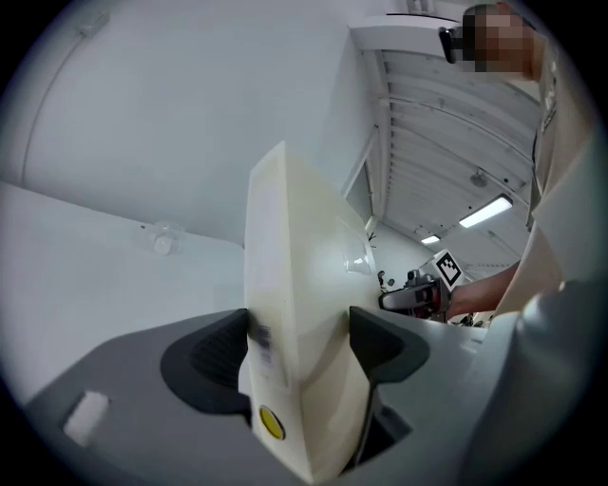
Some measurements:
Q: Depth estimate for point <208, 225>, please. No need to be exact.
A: Roughly 58 cm.
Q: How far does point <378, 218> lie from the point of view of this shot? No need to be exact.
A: Roughly 464 cm.
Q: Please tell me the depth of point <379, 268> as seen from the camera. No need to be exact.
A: Roughly 474 cm.
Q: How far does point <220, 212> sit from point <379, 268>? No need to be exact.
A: Roughly 530 cm.
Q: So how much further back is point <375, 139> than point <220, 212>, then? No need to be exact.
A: Roughly 87 cm.
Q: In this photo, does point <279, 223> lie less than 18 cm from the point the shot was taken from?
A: Yes.
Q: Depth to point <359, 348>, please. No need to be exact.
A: Roughly 7 cm.
